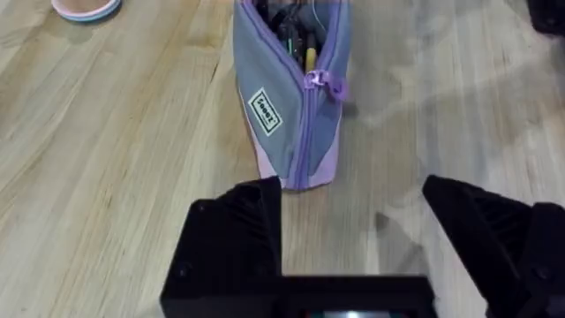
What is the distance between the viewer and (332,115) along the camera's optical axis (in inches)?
10.65

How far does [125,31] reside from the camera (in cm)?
38.8

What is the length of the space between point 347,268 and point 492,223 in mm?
150

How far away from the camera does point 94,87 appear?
1.156 ft

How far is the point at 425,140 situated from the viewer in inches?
13.25

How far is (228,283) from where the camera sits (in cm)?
11.1

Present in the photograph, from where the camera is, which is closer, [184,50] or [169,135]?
[169,135]

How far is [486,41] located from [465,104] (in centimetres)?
11.0

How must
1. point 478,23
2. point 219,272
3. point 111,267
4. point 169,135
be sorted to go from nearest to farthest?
point 219,272, point 111,267, point 169,135, point 478,23

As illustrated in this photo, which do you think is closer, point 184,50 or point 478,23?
point 184,50

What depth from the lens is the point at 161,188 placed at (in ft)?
0.998

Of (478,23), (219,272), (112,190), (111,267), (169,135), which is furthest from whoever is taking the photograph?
(478,23)

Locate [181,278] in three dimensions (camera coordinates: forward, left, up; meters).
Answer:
(0.116, 0.036, -0.042)

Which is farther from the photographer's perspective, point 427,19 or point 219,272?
point 427,19

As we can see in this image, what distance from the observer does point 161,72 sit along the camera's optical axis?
1.190 ft

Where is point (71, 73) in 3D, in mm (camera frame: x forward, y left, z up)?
(359, 233, 99)

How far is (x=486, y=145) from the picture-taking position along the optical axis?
13.24 inches

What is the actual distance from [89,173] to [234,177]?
13.9 centimetres

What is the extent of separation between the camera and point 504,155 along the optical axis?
0.332 metres

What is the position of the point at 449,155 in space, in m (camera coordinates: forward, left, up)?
(0.330, -0.174, 0.008)

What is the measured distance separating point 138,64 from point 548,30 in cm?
50.6

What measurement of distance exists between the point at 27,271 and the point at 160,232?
0.361 ft

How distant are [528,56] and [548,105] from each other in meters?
0.072
